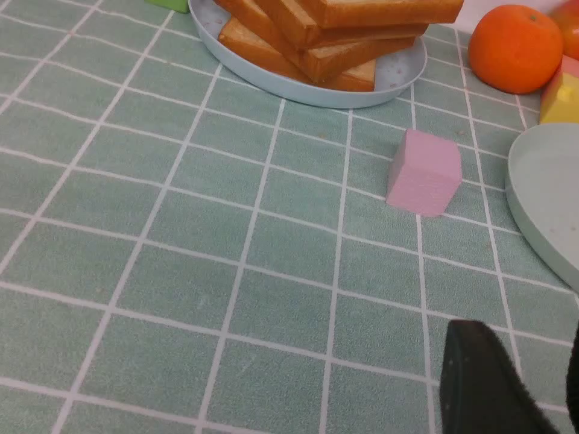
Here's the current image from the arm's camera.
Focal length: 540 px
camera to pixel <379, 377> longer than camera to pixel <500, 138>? No
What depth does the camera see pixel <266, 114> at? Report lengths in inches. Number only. 14.6
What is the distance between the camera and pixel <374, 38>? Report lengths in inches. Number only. 15.0
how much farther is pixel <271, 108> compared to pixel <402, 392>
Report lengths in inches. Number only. 5.4
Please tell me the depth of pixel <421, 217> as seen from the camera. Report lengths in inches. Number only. 13.2
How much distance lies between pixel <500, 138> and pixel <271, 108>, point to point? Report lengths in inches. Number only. 7.3
